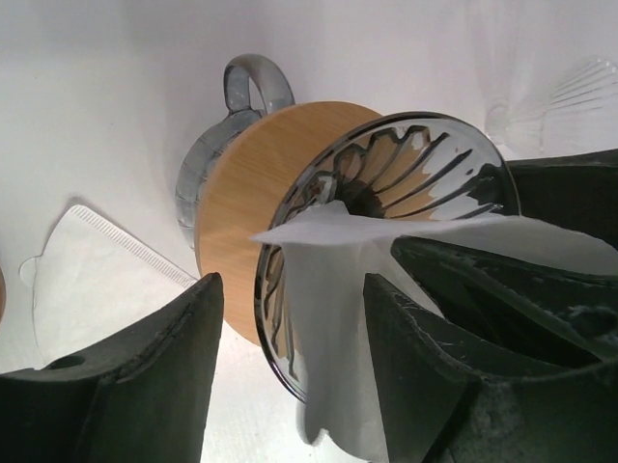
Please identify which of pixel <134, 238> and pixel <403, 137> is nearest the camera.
pixel <403, 137>
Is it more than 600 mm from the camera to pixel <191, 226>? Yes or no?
no
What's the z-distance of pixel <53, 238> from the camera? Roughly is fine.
234 mm
